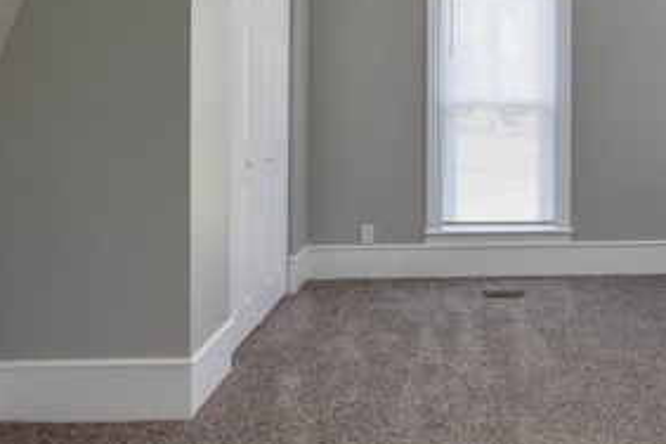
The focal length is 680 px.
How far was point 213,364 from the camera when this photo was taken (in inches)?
120

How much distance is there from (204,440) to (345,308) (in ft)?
4.89

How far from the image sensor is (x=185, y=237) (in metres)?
2.78

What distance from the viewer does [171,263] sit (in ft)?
9.18

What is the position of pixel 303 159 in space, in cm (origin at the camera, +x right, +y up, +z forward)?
(-16, 42, 448)

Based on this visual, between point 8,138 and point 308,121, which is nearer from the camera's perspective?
point 8,138

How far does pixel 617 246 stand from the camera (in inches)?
171

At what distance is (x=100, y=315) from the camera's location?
2.87 metres

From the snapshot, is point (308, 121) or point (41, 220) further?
point (308, 121)

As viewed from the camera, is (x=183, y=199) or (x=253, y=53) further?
(x=253, y=53)

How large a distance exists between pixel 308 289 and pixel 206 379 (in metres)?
1.53

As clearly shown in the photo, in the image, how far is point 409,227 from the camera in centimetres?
457

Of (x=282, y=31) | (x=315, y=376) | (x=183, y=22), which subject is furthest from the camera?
(x=282, y=31)

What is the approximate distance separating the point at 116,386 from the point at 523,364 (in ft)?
5.34

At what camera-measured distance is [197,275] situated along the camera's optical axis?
286 cm

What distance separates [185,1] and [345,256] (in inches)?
92.7

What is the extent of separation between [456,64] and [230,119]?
5.92ft

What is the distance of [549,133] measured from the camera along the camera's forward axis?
14.2ft

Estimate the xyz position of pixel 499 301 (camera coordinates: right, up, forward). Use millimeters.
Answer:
(989, -459, 3986)

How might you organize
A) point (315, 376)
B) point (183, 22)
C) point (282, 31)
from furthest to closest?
point (282, 31), point (315, 376), point (183, 22)

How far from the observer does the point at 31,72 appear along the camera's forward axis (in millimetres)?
2758

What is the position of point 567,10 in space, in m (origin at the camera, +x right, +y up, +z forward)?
(1.54, 1.39, 4.14)

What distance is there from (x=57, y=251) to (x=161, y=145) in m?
0.54
